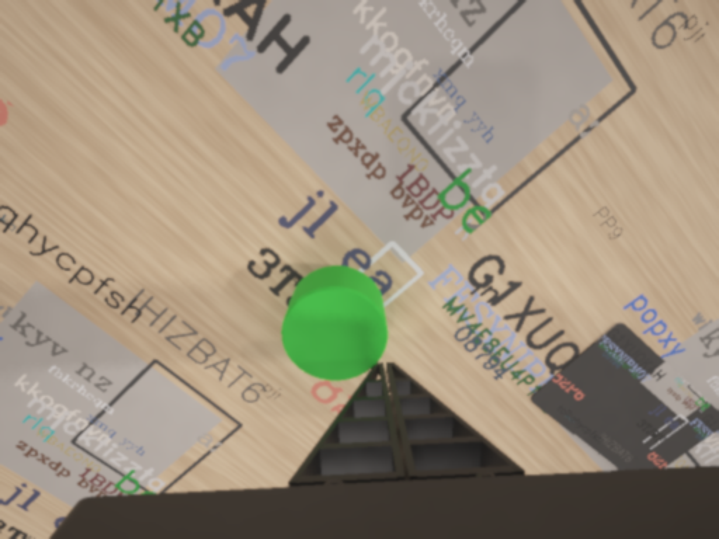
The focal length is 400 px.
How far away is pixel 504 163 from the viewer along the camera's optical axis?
15.0 cm

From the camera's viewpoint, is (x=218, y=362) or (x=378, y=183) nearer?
(x=378, y=183)

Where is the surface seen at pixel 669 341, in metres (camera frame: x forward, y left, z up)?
(0.178, -0.139, -0.032)

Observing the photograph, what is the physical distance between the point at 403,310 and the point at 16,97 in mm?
164

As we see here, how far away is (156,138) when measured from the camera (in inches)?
5.73

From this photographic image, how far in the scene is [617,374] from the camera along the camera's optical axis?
182mm

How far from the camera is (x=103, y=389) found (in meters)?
0.18

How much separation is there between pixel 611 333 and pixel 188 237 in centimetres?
18.5

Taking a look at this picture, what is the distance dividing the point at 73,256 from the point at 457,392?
175mm

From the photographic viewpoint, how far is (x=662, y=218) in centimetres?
15.8

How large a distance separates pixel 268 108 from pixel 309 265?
61 mm

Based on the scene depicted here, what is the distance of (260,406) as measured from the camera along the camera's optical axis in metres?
0.19

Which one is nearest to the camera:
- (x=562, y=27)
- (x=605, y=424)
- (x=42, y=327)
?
(x=562, y=27)

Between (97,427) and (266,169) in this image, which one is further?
(97,427)

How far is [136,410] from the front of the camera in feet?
0.61

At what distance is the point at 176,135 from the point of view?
5.72 inches

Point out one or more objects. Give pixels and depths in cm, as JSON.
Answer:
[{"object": "card", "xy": [628, 403], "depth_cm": 18.8}, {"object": "cylinder", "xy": [334, 324], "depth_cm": 14.5}]

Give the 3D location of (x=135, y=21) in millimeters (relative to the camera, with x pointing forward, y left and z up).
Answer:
(133, 75, 83)
